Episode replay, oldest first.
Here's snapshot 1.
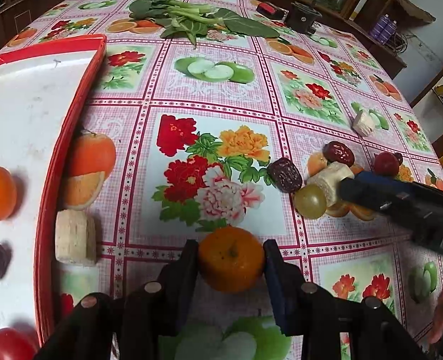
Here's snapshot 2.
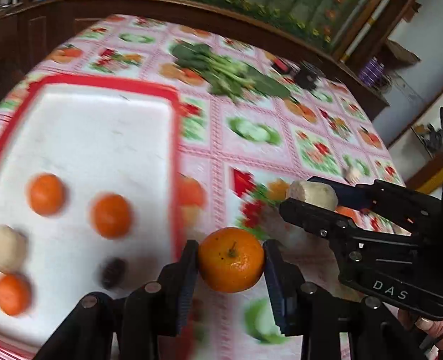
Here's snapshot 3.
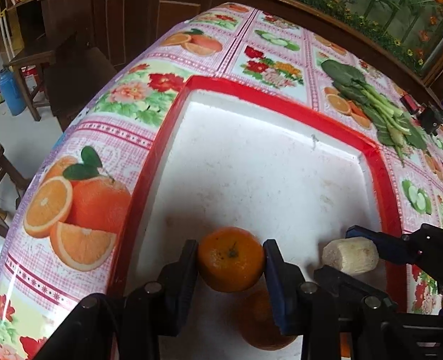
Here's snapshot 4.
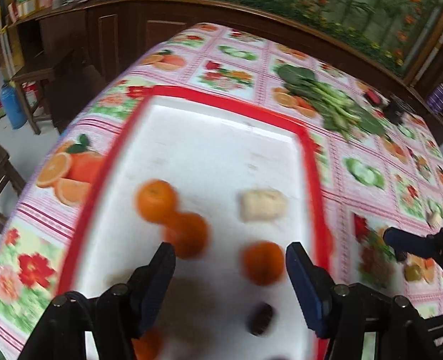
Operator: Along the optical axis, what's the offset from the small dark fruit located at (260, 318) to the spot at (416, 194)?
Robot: The spot at (416, 194) is 0.152 m farther back.
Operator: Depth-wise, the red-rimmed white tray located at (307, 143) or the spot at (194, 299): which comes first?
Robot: The spot at (194, 299), it seems.
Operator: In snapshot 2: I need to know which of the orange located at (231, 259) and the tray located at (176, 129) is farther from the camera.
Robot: The farther one is the tray.
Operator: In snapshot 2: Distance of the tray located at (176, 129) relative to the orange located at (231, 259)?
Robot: Around 0.168 m, point to point.
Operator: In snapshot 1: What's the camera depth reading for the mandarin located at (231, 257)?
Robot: It's roughly 0.097 m from the lens.
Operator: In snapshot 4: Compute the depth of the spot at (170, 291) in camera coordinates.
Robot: Around 0.149 m.
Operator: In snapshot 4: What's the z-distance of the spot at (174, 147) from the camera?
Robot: Approximately 0.228 m.
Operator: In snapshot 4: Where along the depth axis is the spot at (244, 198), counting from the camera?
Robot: It's 0.187 m away.
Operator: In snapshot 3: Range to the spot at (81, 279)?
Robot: Estimated at 0.099 m.
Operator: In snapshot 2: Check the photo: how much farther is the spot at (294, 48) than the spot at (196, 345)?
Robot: 0.985 m.
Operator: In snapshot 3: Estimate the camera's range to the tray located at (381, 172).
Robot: I'd say 0.178 m.
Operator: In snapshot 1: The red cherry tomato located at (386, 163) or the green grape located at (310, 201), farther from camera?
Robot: The more distant is the red cherry tomato.
